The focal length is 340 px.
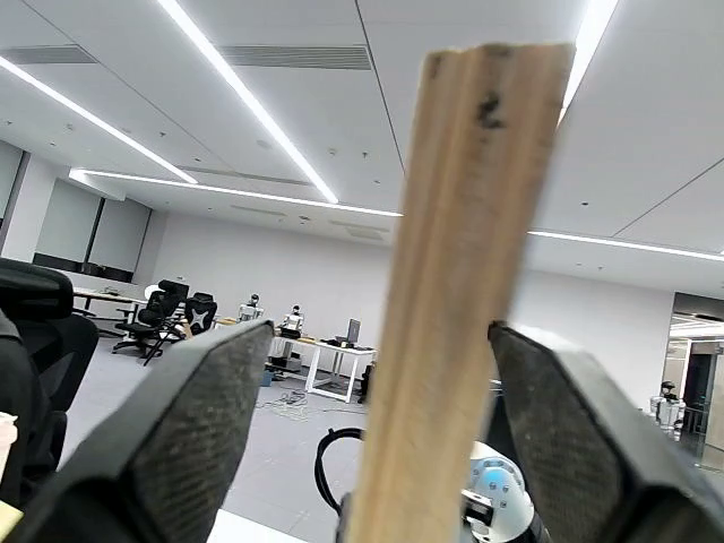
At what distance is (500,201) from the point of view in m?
0.095

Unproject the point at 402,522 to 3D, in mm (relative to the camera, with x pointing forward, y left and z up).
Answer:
(120, -11, -79)

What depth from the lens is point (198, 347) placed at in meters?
0.069

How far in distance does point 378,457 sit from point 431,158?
99mm

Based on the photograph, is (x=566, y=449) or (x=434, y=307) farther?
(x=434, y=307)

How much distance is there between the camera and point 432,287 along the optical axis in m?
0.103

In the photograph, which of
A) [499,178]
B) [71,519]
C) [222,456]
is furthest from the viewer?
[499,178]

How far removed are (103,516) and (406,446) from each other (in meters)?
0.086

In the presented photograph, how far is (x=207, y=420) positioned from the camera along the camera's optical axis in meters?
0.063

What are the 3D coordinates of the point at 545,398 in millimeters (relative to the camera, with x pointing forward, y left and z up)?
(68, -35, -20)

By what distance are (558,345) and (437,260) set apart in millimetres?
41

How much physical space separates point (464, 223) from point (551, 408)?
0.053 m

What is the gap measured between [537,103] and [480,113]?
1.4 centimetres

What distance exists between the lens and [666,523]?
1.79 inches

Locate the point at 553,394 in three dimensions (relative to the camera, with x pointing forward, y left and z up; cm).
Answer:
(6.6, -3.5, -1.9)

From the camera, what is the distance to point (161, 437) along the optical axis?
0.052 metres

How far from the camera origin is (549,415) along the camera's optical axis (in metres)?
0.067

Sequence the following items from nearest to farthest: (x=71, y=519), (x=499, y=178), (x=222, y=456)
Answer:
(x=71, y=519) → (x=222, y=456) → (x=499, y=178)

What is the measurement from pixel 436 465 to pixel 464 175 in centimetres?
9.1

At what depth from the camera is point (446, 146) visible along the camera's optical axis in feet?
0.318

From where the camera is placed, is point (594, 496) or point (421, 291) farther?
point (421, 291)

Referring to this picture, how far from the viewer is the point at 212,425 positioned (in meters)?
0.065

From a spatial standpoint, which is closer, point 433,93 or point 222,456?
point 222,456
